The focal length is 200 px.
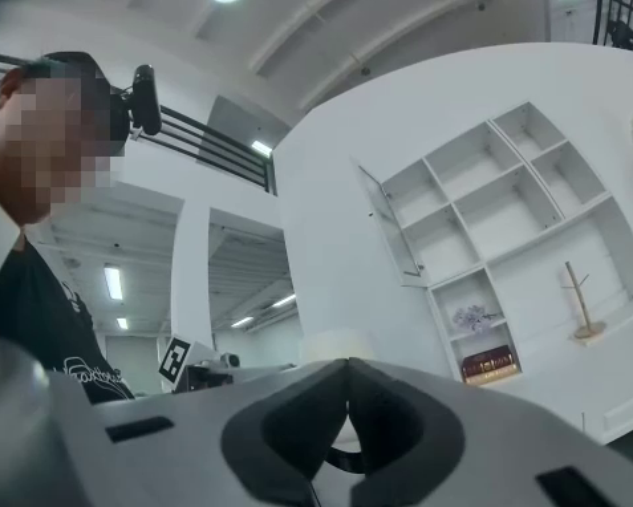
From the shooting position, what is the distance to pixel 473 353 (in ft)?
2.43

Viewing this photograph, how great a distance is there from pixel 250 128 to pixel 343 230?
10.835 ft

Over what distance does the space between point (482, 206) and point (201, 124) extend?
2906 mm

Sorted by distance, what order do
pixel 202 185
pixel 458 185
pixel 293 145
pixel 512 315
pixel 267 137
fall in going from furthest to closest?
1. pixel 267 137
2. pixel 293 145
3. pixel 202 185
4. pixel 458 185
5. pixel 512 315

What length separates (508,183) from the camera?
0.69 meters

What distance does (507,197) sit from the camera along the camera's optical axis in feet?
2.52

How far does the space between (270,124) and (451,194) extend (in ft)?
12.09

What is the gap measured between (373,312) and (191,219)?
145.4 centimetres

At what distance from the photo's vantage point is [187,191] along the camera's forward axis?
1478 millimetres

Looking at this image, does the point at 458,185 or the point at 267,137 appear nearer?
the point at 458,185

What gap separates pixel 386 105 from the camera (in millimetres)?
1456

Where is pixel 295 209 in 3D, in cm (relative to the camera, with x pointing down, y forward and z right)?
(-45.0, 203.2, -21.9)

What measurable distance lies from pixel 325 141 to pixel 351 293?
154.8 centimetres

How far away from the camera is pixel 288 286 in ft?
13.19

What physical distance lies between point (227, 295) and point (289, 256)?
9.242 feet

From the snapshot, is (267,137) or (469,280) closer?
(469,280)

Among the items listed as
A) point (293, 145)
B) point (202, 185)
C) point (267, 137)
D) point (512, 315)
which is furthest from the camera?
point (267, 137)

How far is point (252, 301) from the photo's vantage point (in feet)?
15.52

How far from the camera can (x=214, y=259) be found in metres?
2.78

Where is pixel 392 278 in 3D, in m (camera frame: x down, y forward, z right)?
(0.152, 1.177, 0.467)

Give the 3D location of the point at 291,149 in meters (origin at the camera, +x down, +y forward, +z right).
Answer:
(-1.292, 2.378, -0.338)

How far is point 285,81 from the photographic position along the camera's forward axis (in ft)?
11.54
